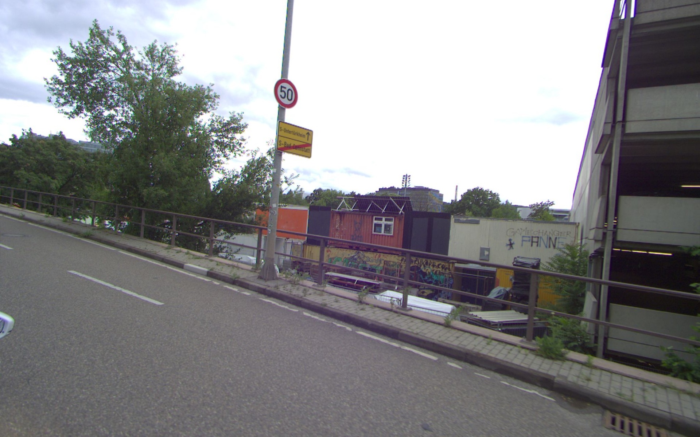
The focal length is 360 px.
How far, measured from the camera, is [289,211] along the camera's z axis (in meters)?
29.7

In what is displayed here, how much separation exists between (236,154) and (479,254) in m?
15.1

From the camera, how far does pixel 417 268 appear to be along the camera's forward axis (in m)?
24.0

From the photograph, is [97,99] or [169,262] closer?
[169,262]

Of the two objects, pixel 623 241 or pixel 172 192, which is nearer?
pixel 623 241

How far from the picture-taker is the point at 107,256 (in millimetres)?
9323

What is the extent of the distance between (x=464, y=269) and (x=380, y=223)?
6.60 meters

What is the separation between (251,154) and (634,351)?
48.4 feet

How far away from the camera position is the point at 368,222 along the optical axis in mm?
25944

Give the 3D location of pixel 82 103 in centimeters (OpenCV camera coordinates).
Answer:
(-1071, -477, 1432)

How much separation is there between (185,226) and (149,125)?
4.48m

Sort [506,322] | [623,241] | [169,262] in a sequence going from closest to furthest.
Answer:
[169,262] → [623,241] → [506,322]

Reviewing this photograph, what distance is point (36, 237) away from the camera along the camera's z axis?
11.3 m

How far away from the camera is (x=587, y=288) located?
12.8 m

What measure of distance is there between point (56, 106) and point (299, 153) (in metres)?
12.6

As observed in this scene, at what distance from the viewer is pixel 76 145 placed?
29.3m

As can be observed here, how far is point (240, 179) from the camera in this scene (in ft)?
50.3

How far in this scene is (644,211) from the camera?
9563mm

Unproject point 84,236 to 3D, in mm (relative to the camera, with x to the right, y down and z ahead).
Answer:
(-9113, 267, 12283)

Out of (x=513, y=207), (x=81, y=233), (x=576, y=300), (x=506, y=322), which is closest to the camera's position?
(x=506, y=322)

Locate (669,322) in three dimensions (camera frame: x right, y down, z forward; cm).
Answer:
(818, 233, 926)

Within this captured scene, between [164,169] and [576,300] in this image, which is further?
[576,300]

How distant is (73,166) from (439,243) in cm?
2691
